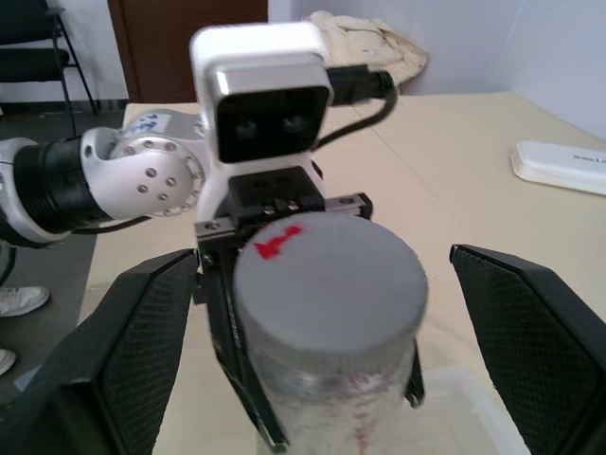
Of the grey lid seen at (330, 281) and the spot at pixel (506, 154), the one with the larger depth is the spot at pixel (506, 154).
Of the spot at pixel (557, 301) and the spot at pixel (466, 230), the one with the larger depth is the spot at pixel (466, 230).
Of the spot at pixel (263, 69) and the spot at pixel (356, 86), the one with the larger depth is the spot at pixel (356, 86).
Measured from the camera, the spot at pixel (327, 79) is 128 mm away.
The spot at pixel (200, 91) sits 132 mm from the camera.
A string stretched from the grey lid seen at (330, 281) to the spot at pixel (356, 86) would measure 96 mm.
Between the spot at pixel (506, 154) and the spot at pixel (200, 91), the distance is 571 mm.
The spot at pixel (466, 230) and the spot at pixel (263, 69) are 361 mm apart.
